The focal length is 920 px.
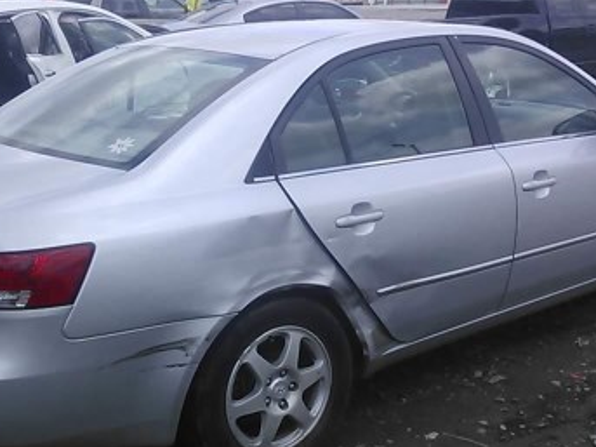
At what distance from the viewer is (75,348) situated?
2.70 meters

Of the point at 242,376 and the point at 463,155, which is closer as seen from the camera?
the point at 242,376

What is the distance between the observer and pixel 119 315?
275 centimetres

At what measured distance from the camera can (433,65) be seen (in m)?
3.89

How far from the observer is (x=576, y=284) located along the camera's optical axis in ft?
14.1

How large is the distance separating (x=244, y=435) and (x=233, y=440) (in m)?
0.07

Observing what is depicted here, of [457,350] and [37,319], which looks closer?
[37,319]

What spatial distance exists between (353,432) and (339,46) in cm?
154

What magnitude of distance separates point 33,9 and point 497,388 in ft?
19.4

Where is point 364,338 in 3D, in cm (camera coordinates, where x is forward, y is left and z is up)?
(343, -25, -43)

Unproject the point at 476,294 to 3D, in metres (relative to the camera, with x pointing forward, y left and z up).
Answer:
(3.80, -0.75, -0.30)

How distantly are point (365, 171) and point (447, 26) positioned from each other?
1057 millimetres

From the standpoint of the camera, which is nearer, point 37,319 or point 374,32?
point 37,319

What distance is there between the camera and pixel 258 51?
3616 mm

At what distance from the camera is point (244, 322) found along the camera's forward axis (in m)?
3.01

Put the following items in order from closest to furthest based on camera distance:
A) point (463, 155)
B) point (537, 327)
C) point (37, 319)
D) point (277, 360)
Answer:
1. point (37, 319)
2. point (277, 360)
3. point (463, 155)
4. point (537, 327)

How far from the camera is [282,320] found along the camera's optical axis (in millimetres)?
3116

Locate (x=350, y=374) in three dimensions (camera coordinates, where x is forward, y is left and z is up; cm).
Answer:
(339, -19, -56)

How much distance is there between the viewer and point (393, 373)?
164 inches

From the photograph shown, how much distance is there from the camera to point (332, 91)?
11.5 feet

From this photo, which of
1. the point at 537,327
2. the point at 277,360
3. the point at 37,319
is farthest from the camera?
the point at 537,327

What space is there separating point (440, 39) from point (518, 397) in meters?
1.58

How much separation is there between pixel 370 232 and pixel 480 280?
684mm
